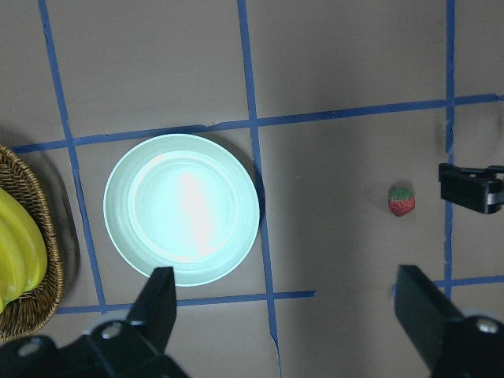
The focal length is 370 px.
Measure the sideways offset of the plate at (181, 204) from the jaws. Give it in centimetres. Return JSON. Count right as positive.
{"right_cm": -11.7}
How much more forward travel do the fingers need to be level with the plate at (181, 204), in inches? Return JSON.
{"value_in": 12.2}
